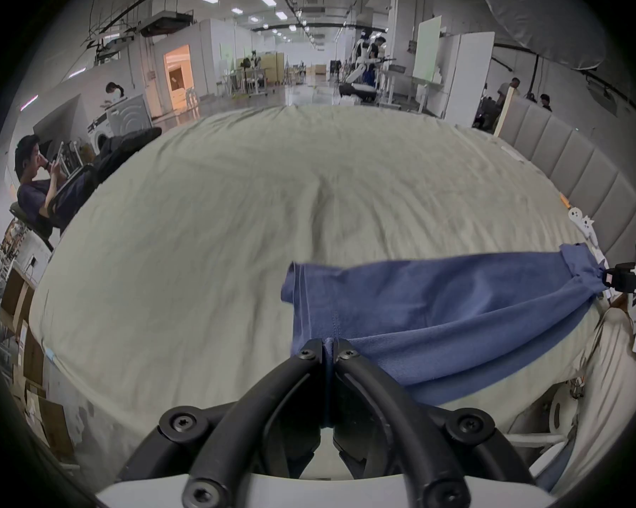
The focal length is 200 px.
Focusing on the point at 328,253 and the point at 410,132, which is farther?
the point at 410,132

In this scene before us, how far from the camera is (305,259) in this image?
22.3cm

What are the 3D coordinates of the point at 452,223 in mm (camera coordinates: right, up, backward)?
(209, 48, -266)

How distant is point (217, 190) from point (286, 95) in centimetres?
486.9

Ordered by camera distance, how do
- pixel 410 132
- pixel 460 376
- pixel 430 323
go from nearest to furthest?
pixel 460 376 < pixel 430 323 < pixel 410 132

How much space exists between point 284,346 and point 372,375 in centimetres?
11.3

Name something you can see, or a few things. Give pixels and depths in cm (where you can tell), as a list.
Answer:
- blue short-sleeved shirt [448, 312]: 16.2 cm
- person sits [42, 187]
- sleeve [302, 289]: 19.0 cm

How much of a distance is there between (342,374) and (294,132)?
57.4 centimetres

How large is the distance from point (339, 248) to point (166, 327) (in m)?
0.216

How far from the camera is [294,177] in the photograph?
1.091 ft

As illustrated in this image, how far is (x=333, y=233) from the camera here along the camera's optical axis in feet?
0.813

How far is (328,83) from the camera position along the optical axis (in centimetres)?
465.0

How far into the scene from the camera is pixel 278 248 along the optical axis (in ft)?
0.768

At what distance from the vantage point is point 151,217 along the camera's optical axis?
0.282 metres

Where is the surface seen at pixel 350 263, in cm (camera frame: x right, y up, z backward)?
(3.6, -1.0, -22.0)

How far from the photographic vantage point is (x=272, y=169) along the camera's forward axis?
1.158 feet

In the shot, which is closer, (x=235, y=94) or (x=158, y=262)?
(x=158, y=262)

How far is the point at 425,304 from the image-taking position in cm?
16.8
